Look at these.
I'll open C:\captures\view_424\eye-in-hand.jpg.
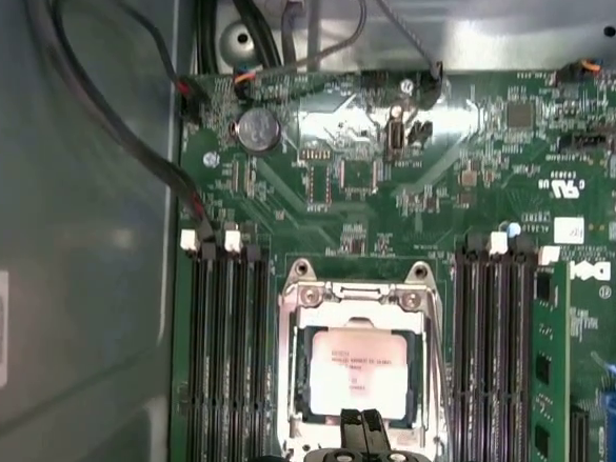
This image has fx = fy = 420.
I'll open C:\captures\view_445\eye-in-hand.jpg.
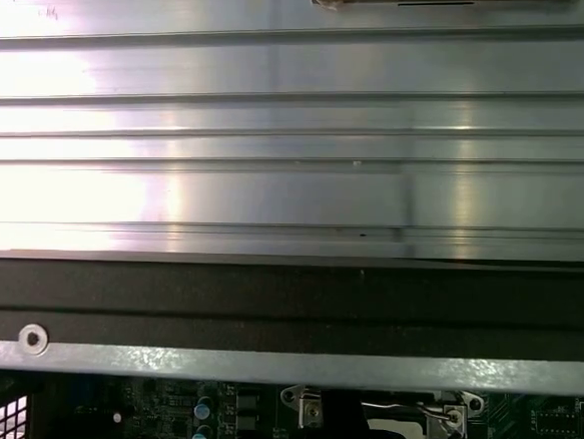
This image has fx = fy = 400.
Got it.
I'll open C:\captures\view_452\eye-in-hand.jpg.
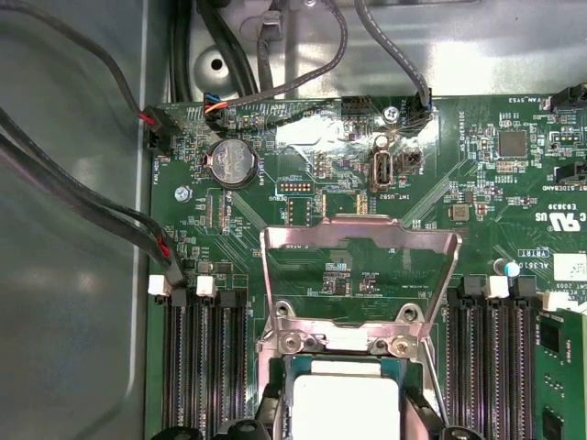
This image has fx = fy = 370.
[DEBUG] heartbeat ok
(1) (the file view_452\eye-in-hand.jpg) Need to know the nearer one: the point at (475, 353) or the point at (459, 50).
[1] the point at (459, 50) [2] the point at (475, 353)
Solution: 2
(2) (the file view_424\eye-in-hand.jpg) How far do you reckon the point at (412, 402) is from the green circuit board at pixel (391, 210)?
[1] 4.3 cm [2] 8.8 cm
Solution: 2
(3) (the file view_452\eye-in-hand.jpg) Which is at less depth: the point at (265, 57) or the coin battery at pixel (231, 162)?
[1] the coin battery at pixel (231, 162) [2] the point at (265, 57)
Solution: 1
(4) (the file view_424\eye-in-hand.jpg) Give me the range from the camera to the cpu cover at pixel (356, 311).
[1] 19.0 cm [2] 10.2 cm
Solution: 1
